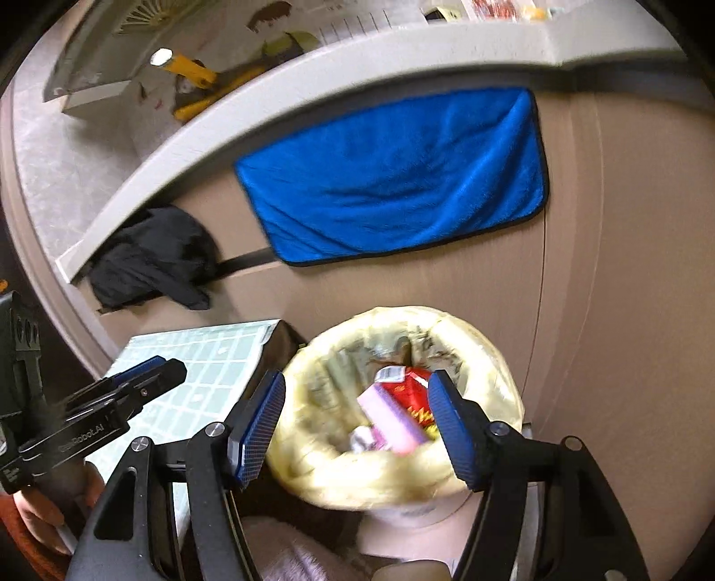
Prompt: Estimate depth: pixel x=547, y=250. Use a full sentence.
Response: In this image, the depth of pixel x=547, y=250 is roughly 28.5 centimetres.

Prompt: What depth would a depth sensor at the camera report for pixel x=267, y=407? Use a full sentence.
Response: The estimated depth of pixel x=267, y=407 from the camera is 9.3 centimetres.

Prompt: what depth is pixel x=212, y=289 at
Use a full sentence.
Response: As far as I can tell, pixel x=212, y=289 is 44.8 centimetres from the camera.

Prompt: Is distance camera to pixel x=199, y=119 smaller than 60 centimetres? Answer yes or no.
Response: yes

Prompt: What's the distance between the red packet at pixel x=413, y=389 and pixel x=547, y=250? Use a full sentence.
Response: Measured in 3D, the distance from the red packet at pixel x=413, y=389 to pixel x=547, y=250 is 24.7 centimetres.

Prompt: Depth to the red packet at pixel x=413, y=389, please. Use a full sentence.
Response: The red packet at pixel x=413, y=389 is at a depth of 32.2 centimetres.

